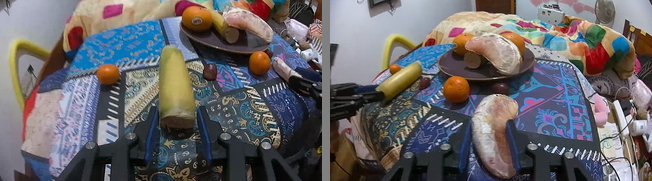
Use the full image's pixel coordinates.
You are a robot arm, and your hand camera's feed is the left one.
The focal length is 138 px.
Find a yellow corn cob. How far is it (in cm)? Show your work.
Pixel: (176, 85)
Opposite edges: (159, 87), (192, 86)
Size in the image = sqrt((192 - 159)^2 + (87 - 86)^2) = 33 px
True size ≈ 3.4 cm
Distance = focal length * true size / size in the image = 138 * 3.4 / 33 = 14.2 cm
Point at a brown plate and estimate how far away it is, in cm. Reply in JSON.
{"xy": [223, 44], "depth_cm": 24.4}
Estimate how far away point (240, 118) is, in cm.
14.1
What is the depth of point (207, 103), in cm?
16.0
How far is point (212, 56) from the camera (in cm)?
22.6
